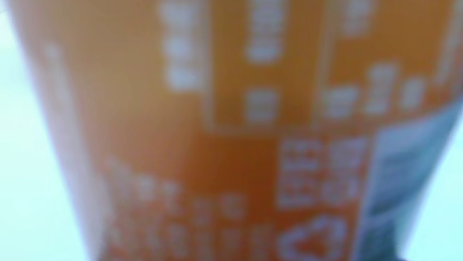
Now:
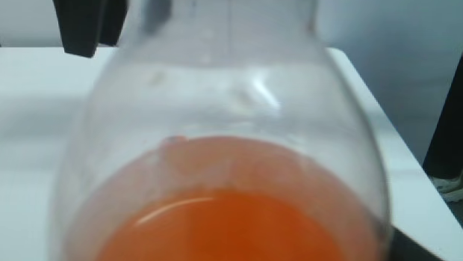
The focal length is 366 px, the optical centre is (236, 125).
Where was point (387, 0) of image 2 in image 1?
out of view
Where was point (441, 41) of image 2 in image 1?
out of view
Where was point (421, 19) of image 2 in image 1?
out of view
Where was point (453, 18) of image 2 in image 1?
out of view
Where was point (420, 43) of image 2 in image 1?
out of view
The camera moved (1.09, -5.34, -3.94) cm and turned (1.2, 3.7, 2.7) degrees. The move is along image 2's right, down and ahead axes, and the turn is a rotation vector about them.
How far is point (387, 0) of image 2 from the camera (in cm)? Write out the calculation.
Same point in image 1: out of view, so can't triangulate
Depth by eye ≈ 54.8 cm
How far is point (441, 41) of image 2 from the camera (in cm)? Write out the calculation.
Same point in image 1: out of view, so can't triangulate
Depth by eye ≈ 57.9 cm
